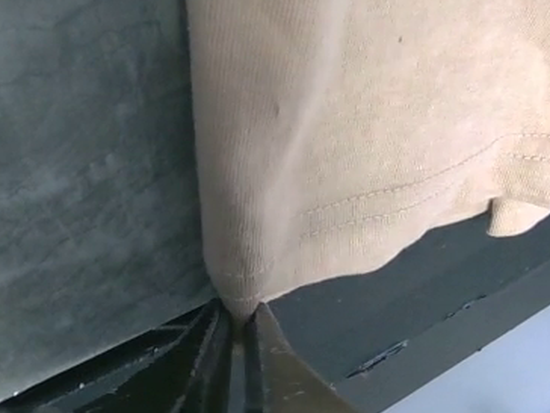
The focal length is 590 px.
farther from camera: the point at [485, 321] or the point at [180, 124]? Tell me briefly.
The point at [485, 321] is more distant.

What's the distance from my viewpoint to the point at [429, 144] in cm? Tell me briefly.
The point at [429, 144] sits about 15.5 centimeters away.

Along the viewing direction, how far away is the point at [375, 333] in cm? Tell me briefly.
20.9 centimeters or so.

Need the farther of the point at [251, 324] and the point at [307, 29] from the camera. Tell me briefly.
The point at [251, 324], it's more distant.

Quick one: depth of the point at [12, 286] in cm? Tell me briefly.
I'd estimate 11.4 centimeters.

